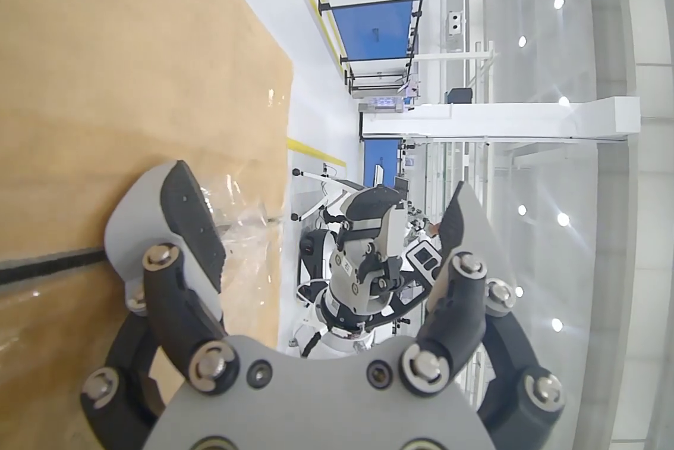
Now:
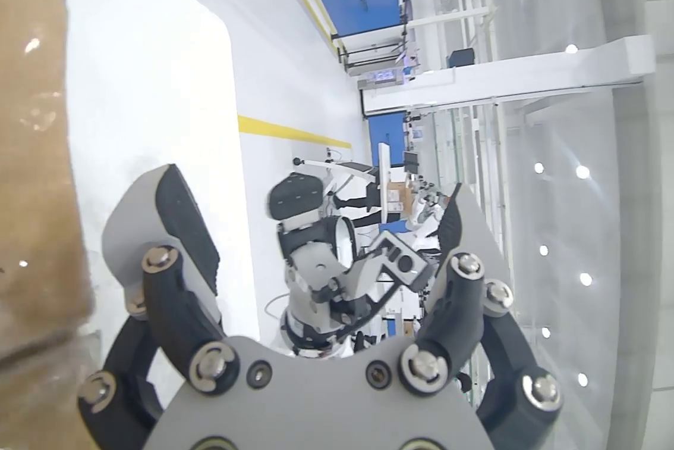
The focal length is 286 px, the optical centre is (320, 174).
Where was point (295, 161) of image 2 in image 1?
[294, 172]
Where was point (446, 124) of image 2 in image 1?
[438, 156]
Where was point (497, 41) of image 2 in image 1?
[494, 85]
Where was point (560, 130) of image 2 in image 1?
[545, 176]
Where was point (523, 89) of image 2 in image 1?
[514, 133]
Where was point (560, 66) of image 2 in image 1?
[551, 115]
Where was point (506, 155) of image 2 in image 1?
[491, 193]
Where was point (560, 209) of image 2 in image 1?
[538, 251]
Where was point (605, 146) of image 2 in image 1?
[586, 195]
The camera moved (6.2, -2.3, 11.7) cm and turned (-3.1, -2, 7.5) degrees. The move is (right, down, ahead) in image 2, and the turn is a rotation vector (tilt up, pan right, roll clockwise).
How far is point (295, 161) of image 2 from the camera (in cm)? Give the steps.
Match in image 1: (294, 172)
Lens distortion: small
Corrected for the turn = (294, 172) rotated by (3.1, 2, -7.5) degrees = (303, 159)
Disparity in x = 303 - 295 = 8 px, too small to triangulate
Depth: about 262.1 cm
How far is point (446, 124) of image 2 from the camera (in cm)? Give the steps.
Match in image 1: (438, 156)
Lens distortion: small
Corrected for the turn = (438, 156) rotated by (3.1, 2, -7.5) degrees = (446, 124)
Disparity in x = 446 - 446 = 0 px, too small to triangulate
Depth: about 619.7 cm
